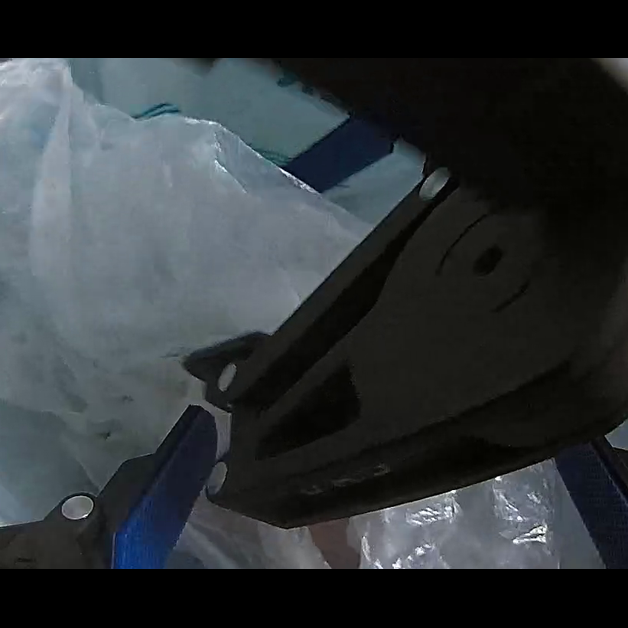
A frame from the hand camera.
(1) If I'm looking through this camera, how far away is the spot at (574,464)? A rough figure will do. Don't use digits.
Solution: Ten centimetres.
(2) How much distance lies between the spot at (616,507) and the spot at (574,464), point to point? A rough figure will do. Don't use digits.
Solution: Two centimetres.
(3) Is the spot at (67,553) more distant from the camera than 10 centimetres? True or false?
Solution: False.
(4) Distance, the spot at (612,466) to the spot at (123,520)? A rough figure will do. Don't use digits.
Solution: Nine centimetres.
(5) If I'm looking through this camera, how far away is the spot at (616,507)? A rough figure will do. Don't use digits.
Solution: Seven centimetres.
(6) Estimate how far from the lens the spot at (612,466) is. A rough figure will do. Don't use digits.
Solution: Eight centimetres.
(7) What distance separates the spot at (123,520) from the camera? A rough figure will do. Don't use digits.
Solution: Seven centimetres.
